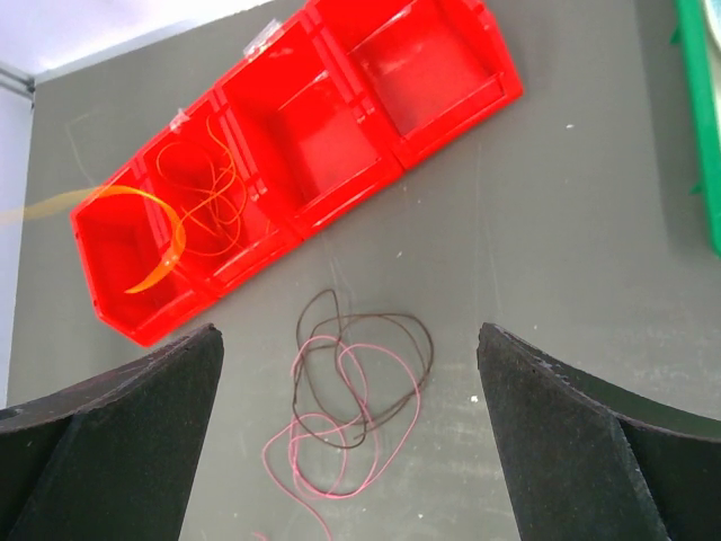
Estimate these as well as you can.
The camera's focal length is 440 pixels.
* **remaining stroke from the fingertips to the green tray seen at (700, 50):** 242 mm
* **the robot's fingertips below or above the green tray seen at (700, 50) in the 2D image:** below
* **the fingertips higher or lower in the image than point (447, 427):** higher
